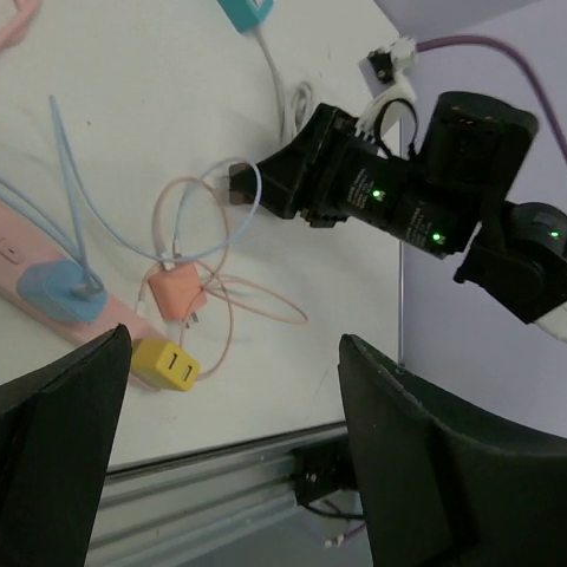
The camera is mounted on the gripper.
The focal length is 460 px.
**Suppose someone nudged the blue plug at pixel column 47, row 284 closer to the gripper. In the camera's view, would it shift right or left?
1: right
2: left**
1

**For someone opposite the camera, to bring the blue plug at pixel column 47, row 284 closer to the yellow plug at pixel column 161, row 363, should I say move it to your left or right?
1: right
2: left**
2

